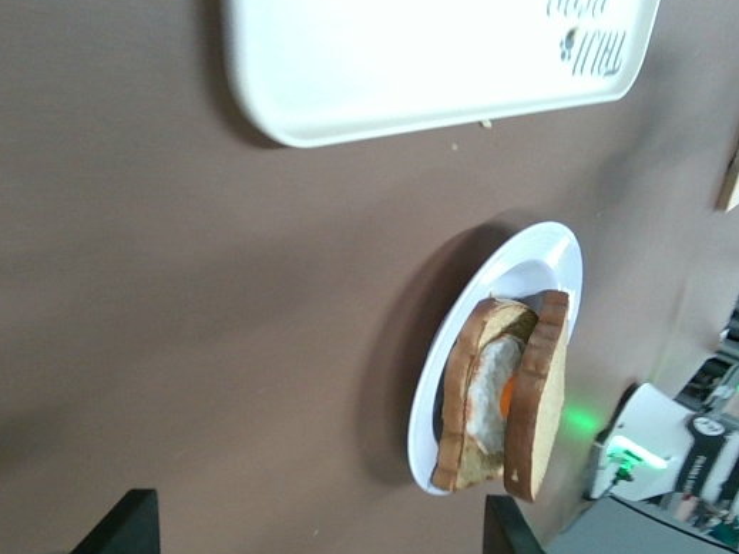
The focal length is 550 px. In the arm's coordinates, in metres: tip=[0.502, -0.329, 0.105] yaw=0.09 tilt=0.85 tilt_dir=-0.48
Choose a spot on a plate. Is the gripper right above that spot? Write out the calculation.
Plate: pixel (541, 259)
Spot straight below the gripper: (150, 371)
Offset right in the image ≈ 0.282 m
Offset up in the image ≈ -0.027 m, after correcting for the viewing angle (in raw pixels, the point is above the landing spot)
Image right, in the arm's axes = (cos(yaw), sin(yaw)) = (cos(0.09), sin(0.09)) = (0.996, 0.090)
Image up, in the arm's axes = (-sin(yaw), cos(yaw)) = (-0.090, 0.996)
Move = offset right × image right + offset up × image up = 0.282 × (0.996, 0.090) + (-0.027) × (-0.090, 0.996) = (0.283, -0.002) m
New position = tip + move = (0.502, -0.329) + (0.283, -0.002) = (0.785, -0.331) m
Distance to move = √(0.283² + (-0.002)²) = 0.283 m
Lined up (within 0.02 m)? 0.283 ≥ 0.02, so no
